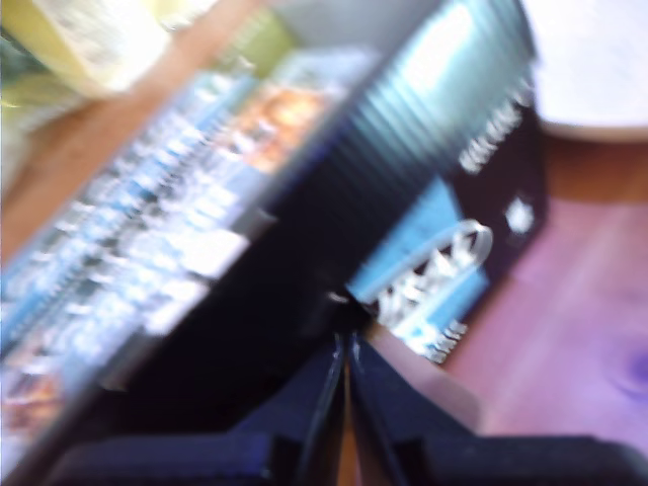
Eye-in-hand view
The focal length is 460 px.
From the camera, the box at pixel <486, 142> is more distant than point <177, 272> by 0.03 m.
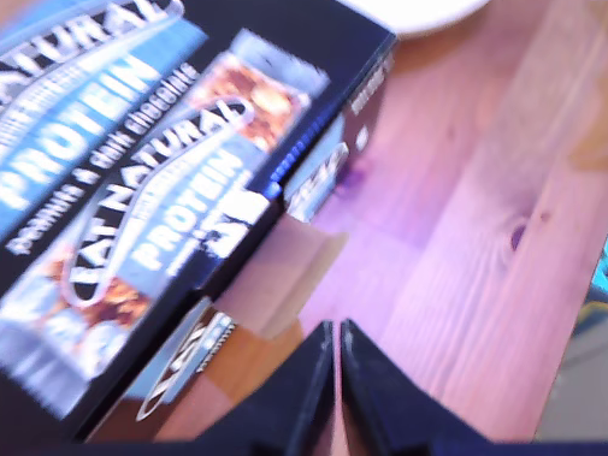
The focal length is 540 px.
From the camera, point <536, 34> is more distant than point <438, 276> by 0.06 m.
